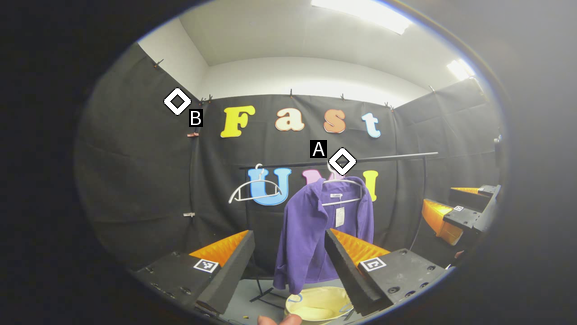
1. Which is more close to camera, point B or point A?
point A
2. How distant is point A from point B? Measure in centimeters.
120.3cm
